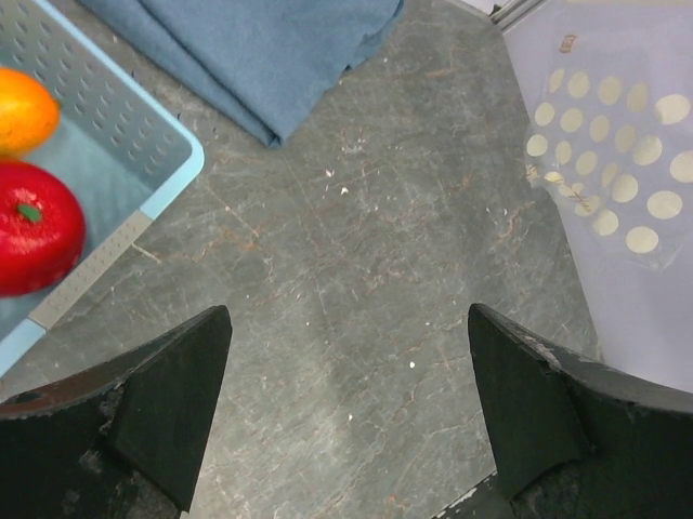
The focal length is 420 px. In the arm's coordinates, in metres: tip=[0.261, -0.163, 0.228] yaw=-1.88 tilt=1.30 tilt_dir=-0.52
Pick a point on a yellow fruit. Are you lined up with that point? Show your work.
Yellow fruit: at (29, 112)
Going straight down, the gripper lands at: (172, 366)
Gap right in the picture ≈ -0.114 m
Gap up in the picture ≈ 0.128 m
Picture right, in the arm's axes = (cos(yaw), sin(yaw)) = (cos(-1.88), sin(-1.88)) = (-0.304, -0.953)
Picture up, in the arm's axes = (-sin(yaw), cos(yaw)) = (0.953, -0.304)
Move = gap right × picture right + gap up × picture up = -0.114 × (-0.304, -0.953) + 0.128 × (0.953, -0.304) = (0.157, 0.070) m
New position = tip + move = (0.261, -0.163) + (0.157, 0.070) = (0.418, -0.093) m
Length of the move = √(0.157² + 0.070²) = 0.172 m
Lined up (within 0.02 m)? 0.172 ≥ 0.02, so no
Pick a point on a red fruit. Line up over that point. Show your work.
Red fruit: at (41, 216)
Going straight down, the gripper lands at: (172, 366)
Gap right in the picture ≈ -0.097 m
Gap up in the picture ≈ 0.066 m
Picture right, in the arm's axes = (cos(yaw), sin(yaw)) = (cos(-1.88), sin(-1.88)) = (-0.304, -0.953)
Picture up, in the arm's axes = (-sin(yaw), cos(yaw)) = (0.953, -0.304)
Move = gap right × picture right + gap up × picture up = -0.097 × (-0.304, -0.953) + 0.066 × (0.953, -0.304) = (0.092, 0.072) m
New position = tip + move = (0.261, -0.163) + (0.092, 0.072) = (0.353, -0.091) m
Length of the move = √(0.092² + 0.072²) = 0.117 m
Lined up before moving (within 0.02 m)? 0.117 ≥ 0.02, so no
